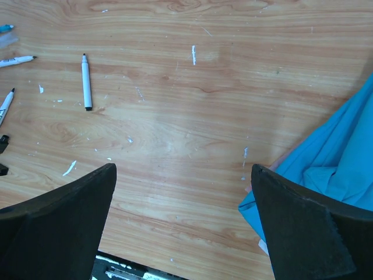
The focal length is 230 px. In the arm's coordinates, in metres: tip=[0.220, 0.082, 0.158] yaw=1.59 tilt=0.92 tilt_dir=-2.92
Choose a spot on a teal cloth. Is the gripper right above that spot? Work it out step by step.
Teal cloth: pixel (335, 158)
Going straight down, the gripper lands at: (208, 157)
Offset right in the image ≈ 0.135 m
Offset up in the image ≈ 0.003 m
Image right, in the arm's axes = (cos(yaw), sin(yaw)) = (cos(1.59), sin(1.59)) = (-0.019, 1.000)
Image up, in the arm's axes = (-sin(yaw), cos(yaw)) = (-1.000, -0.019)
Move = offset right × image right + offset up × image up = 0.135 × (-0.019, 1.000) + 0.003 × (-1.000, -0.019) = (-0.006, 0.135) m
Goal = tip + move = (0.220, 0.082) + (-0.006, 0.135) = (0.214, 0.217) m
Length of the move = √((-0.006)² + 0.135²) = 0.135 m
Lined up (within 0.02 m)? 0.135 ≥ 0.02, so no
